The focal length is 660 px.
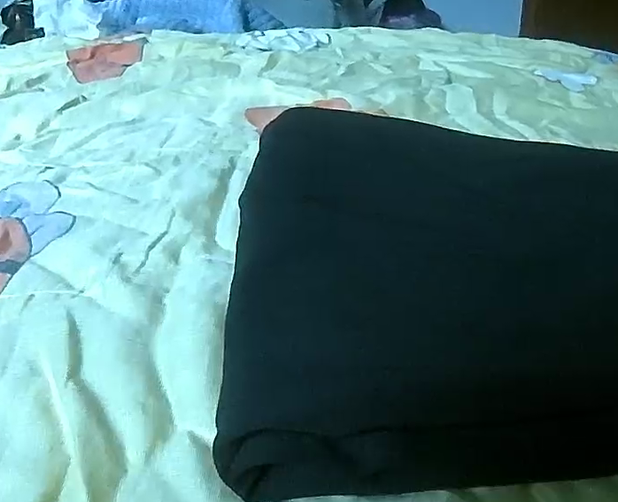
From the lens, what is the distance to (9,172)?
361 mm

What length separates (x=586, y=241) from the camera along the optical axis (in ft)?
0.742

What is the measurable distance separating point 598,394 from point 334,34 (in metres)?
0.632

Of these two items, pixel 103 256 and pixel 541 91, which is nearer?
pixel 103 256

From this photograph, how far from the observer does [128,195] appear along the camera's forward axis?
32.0 cm

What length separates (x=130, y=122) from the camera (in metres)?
0.431

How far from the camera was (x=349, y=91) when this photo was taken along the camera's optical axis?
1.589 ft

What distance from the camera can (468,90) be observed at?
500 mm

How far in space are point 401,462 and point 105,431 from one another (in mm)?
84

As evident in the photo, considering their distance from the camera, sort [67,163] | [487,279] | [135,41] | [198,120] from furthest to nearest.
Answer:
[135,41] → [198,120] → [67,163] → [487,279]

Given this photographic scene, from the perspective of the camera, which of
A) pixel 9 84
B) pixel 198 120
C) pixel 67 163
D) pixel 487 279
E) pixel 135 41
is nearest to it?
pixel 487 279

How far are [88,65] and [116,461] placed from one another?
53.8 centimetres

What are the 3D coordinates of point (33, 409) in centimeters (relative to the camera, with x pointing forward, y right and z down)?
(18.4, -8.4, 4.5)

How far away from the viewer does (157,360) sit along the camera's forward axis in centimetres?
20.4

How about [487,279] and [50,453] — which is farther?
[487,279]

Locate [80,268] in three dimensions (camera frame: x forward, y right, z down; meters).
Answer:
(0.259, -0.093, 0.005)

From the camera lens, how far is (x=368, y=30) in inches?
28.97

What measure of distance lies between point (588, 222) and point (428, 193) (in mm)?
63

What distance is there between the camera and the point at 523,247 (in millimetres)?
219

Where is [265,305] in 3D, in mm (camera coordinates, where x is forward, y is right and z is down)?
(186, -12, 15)

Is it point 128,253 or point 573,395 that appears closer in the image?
point 573,395

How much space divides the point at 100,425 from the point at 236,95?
346 millimetres

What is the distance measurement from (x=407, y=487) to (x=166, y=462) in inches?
2.50
